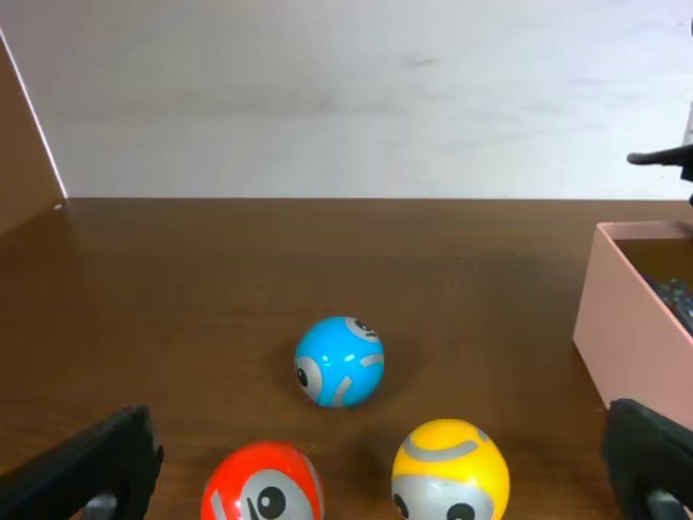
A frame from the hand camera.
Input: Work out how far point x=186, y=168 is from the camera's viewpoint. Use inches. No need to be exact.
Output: Point x=186, y=168 sits about 26 inches away.
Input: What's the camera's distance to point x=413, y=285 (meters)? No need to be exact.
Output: It's 0.45 meters away.
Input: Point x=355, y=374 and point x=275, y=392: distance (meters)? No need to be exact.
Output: roughly 0.08 meters
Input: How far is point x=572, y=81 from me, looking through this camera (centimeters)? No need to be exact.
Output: Approximately 52 centimeters.
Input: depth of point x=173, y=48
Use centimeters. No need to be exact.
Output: Maybe 59 centimeters.
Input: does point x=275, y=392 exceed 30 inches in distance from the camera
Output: no
